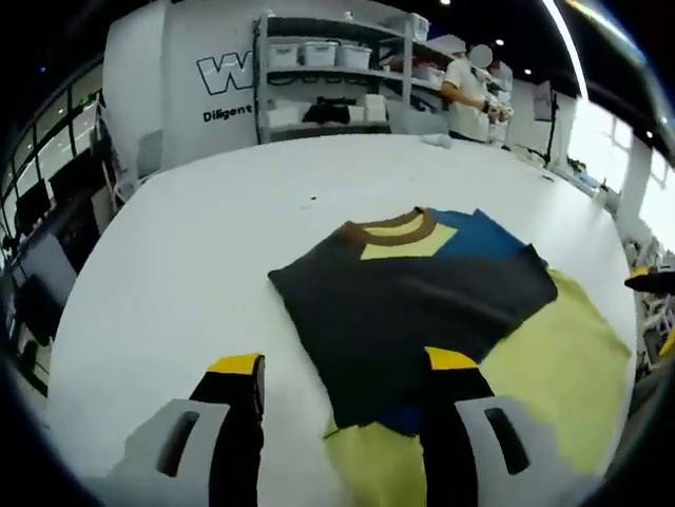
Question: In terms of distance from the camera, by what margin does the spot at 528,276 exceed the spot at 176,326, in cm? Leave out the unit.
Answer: 5.1

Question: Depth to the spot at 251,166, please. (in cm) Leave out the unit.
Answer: 52.2

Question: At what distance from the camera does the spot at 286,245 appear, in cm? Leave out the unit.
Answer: 25.2

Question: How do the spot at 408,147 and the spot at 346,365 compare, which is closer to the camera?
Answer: spot at 346,365

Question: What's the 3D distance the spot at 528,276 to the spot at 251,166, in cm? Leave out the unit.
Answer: 62.2

